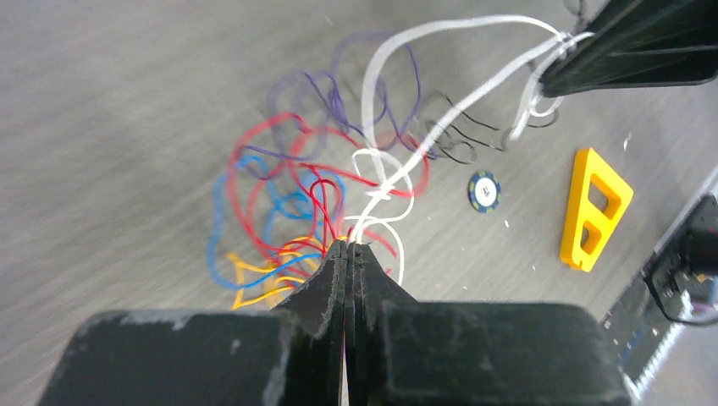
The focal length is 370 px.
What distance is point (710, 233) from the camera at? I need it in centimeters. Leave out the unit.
48.7

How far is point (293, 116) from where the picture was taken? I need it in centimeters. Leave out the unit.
27.9

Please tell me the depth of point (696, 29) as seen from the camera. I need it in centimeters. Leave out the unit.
17.9

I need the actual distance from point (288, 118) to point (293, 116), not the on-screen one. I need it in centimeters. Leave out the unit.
0.5

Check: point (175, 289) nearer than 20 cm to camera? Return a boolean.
false

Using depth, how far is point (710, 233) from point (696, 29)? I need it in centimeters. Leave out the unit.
45.3

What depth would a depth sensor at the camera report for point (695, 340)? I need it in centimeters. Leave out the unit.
52.4

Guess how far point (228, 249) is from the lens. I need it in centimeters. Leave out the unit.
25.8

